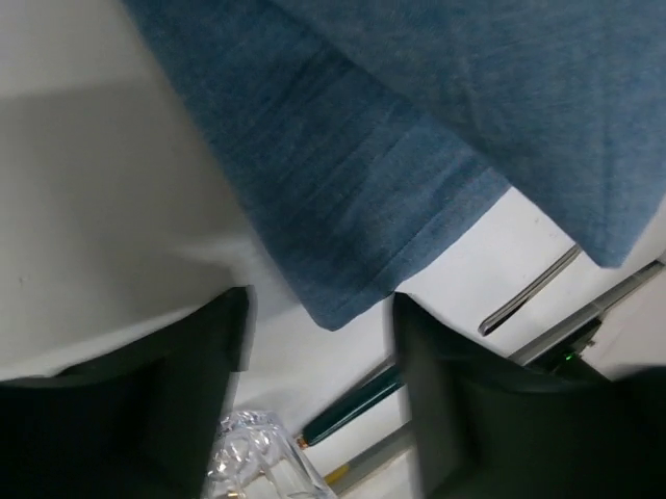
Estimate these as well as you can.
Prompt: If I wanted my jaws lined up with the cloth at pixel (368,125), how far would I slide sideways (mm)?
Response: Right: 17mm.

Prompt: How deep is the cloth at pixel (368,125) relative to the fingertips, in the gripper's pointing direction (mm)?
Response: 30mm.

